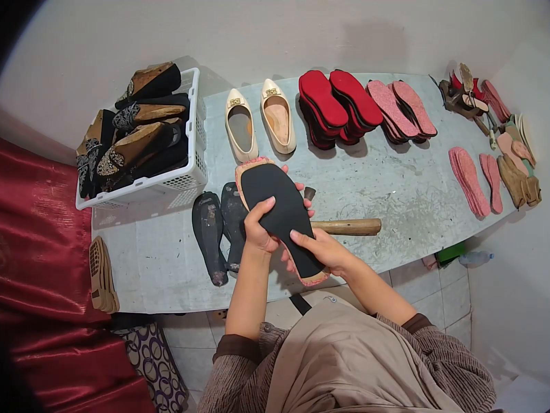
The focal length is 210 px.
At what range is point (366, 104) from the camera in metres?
0.448

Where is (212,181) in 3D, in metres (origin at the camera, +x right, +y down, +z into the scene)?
(-0.177, -0.068, 0.577)

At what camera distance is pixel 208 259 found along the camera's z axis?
50.7 centimetres

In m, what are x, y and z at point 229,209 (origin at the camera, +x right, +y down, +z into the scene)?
(-0.114, 0.008, 0.528)

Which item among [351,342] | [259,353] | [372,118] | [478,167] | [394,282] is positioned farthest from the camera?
[394,282]

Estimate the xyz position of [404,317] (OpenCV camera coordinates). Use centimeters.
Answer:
(22.8, 20.6, 29.3)

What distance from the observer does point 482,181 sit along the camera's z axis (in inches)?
19.34

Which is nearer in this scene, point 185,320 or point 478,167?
point 478,167

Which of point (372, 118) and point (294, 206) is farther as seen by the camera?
point (372, 118)

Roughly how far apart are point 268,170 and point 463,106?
2.879 feet

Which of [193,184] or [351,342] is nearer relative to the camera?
[351,342]

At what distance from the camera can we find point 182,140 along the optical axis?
18.23 inches

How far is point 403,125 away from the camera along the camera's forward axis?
1.625ft

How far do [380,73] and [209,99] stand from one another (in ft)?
2.114

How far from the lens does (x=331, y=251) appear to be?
0.317 metres

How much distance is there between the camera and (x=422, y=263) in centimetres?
108.0

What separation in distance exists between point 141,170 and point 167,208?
0.154 metres

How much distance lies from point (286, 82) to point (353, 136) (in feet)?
1.110

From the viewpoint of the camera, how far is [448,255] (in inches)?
41.82

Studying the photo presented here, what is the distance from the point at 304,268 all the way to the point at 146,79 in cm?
60.2

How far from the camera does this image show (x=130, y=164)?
16.45 inches

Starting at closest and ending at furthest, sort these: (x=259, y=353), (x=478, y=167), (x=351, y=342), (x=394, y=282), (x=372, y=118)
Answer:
(x=351, y=342) < (x=259, y=353) < (x=372, y=118) < (x=478, y=167) < (x=394, y=282)

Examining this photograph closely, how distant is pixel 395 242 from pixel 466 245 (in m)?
1.124
